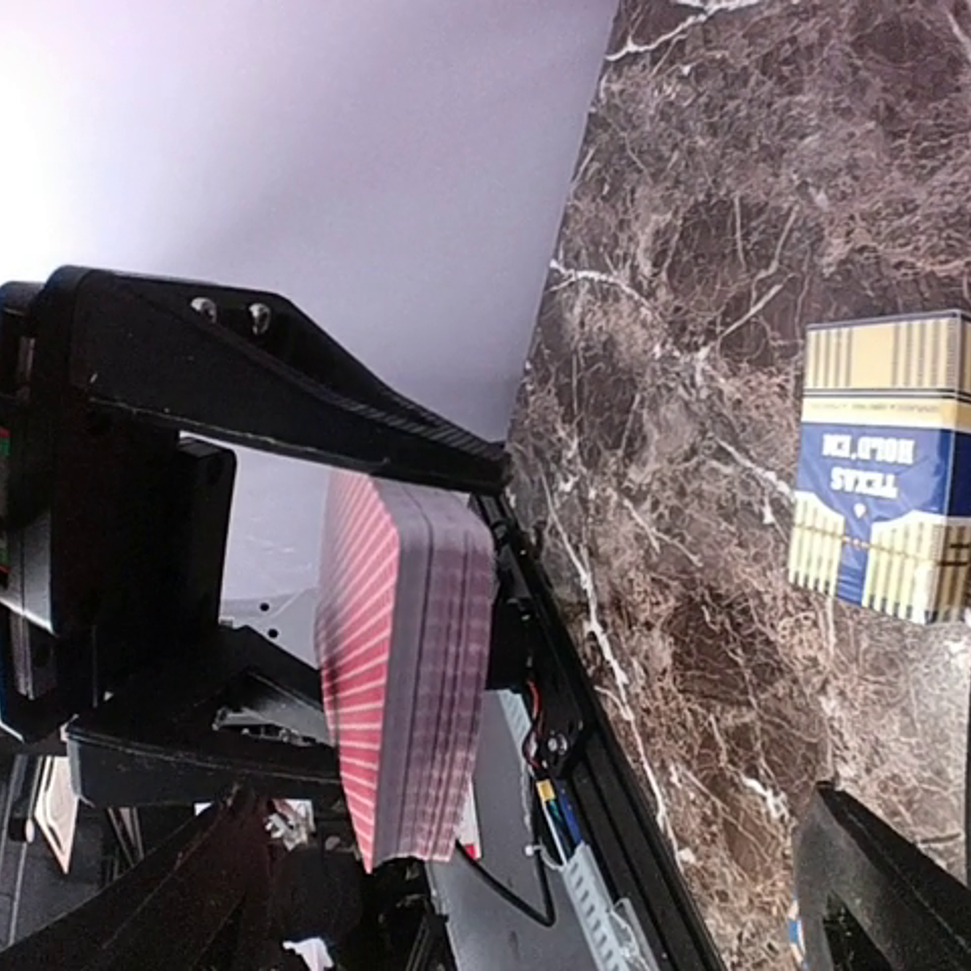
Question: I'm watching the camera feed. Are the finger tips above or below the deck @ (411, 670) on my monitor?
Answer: Below

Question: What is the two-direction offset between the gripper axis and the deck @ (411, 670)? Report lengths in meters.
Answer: Left by 0.018 metres and up by 0.022 metres

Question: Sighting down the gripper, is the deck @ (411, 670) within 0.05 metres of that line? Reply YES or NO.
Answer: YES

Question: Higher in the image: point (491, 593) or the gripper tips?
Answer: Point (491, 593)

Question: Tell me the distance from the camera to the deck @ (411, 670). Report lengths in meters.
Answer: Roughly 0.096 metres

